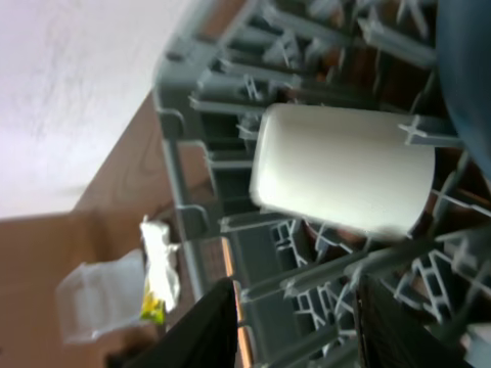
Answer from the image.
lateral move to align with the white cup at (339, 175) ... 24 millimetres right.
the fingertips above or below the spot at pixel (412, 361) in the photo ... Above.
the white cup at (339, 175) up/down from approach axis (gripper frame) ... 7 millimetres up.
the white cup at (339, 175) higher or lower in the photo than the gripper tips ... Higher.
